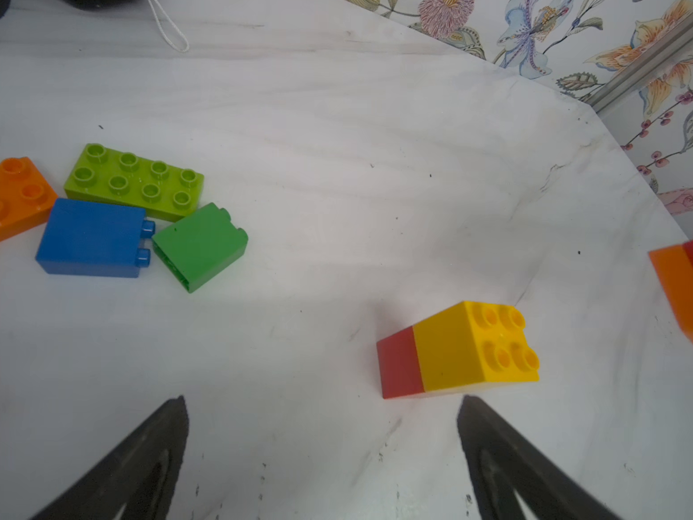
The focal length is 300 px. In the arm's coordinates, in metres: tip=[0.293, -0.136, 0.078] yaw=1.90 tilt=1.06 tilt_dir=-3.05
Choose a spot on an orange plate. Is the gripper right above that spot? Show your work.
Orange plate: pixel (13, 191)
Going straight down, the gripper lands at: (272, 425)
Gap right in the picture ≈ -0.137 m
Gap up in the picture ≈ 0.090 m
Picture right, in the arm's axes = (cos(yaw), sin(yaw)) = (cos(1.90), sin(1.90)) = (-0.323, 0.946)
Picture up, in the arm's axes = (-sin(yaw), cos(yaw)) = (-0.946, -0.323)
Move = gap right * picture right + gap up * picture up = -0.137 * (-0.323, 0.946) + 0.090 * (-0.946, -0.323) = (-0.041, -0.159) m
Goal = tip + move = (0.293, -0.136) + (-0.041, -0.159) = (0.252, -0.295) m
Distance to move = sqrt((-0.041)^2 + (-0.159)^2) = 0.164 m
Lined up (within 0.02 m)? 0.164 >= 0.02, so no
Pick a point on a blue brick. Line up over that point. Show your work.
Blue brick: pixel (93, 237)
Going straight down, the gripper lands at: (272, 425)
Gap right in the picture ≈ -0.097 m
Gap up in the picture ≈ 0.071 m
Picture right, in the arm's axes = (cos(yaw), sin(yaw)) = (cos(1.90), sin(1.90)) = (-0.323, 0.946)
Picture up, in the arm's axes = (-sin(yaw), cos(yaw)) = (-0.946, -0.323)
Move = gap right * picture right + gap up * picture up = -0.097 * (-0.323, 0.946) + 0.071 * (-0.946, -0.323) = (-0.036, -0.115) m
Goal = tip + move = (0.293, -0.136) + (-0.036, -0.115) = (0.257, -0.251) m
Distance to move = sqrt((-0.036)^2 + (-0.115)^2) = 0.121 m
Lined up before the move (within 0.02 m)? 0.121 >= 0.02, so no
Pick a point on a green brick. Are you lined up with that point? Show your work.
Green brick: pixel (116, 178)
Going straight down, the gripper lands at: (272, 425)
Gap right in the picture ≈ -0.099 m
Gap up in the picture ≈ 0.109 m
Picture right, in the arm's axes = (cos(yaw), sin(yaw)) = (cos(1.90), sin(1.90)) = (-0.323, 0.946)
Picture up, in the arm's axes = (-sin(yaw), cos(yaw)) = (-0.946, -0.323)
Move = gap right * picture right + gap up * picture up = -0.099 * (-0.323, 0.946) + 0.109 * (-0.946, -0.323) = (-0.071, -0.129) m
Goal = tip + move = (0.293, -0.136) + (-0.071, -0.129) = (0.222, -0.265) m
Distance to move = sqrt((-0.071)^2 + (-0.129)^2) = 0.147 m
Lined up (within 0.02 m)? 0.147 >= 0.02, so no
